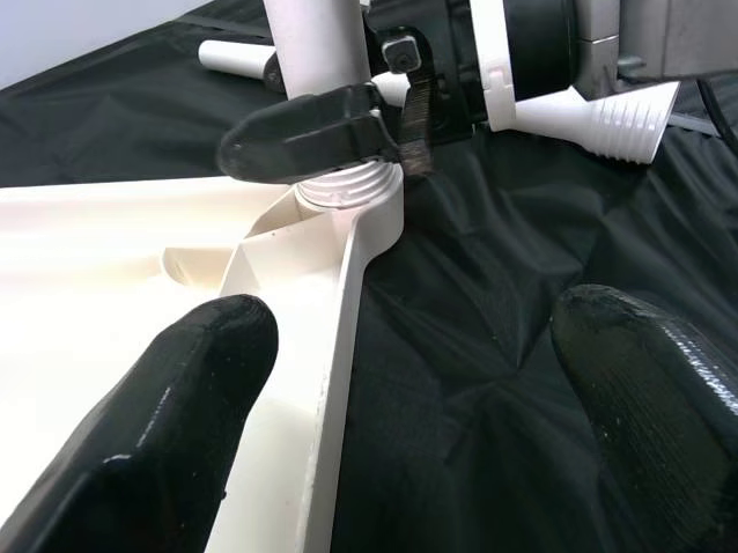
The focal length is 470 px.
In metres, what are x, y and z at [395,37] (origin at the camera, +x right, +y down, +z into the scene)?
(0.009, -0.081, 0.158)

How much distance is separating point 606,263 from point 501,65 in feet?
0.41

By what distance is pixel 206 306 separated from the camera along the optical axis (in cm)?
9.0

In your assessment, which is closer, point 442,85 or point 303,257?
point 442,85

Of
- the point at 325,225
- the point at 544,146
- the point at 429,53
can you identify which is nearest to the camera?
the point at 429,53

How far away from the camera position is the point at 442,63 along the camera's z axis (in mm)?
160

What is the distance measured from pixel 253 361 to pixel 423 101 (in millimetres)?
117

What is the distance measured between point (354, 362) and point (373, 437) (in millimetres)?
36

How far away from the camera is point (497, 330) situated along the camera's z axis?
0.21 meters

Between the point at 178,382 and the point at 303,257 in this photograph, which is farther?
the point at 303,257

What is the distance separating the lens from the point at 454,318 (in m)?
0.22

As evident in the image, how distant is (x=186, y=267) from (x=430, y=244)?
0.415 feet

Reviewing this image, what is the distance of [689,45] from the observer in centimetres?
12.7

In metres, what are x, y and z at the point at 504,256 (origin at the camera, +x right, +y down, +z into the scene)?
(0.069, -0.010, 0.238)

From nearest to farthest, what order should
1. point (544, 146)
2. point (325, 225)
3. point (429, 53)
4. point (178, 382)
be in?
point (178, 382)
point (429, 53)
point (325, 225)
point (544, 146)

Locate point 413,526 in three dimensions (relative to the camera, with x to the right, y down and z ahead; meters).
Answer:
(0.015, 0.082, 0.154)

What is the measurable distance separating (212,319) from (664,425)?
71 millimetres

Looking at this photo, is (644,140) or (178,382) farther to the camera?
(644,140)

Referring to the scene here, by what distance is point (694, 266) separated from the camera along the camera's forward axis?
0.22 m

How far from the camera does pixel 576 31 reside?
0.14 metres

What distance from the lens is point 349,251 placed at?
0.671 feet

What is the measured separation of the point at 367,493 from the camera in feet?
0.53

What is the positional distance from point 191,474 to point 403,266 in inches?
7.51
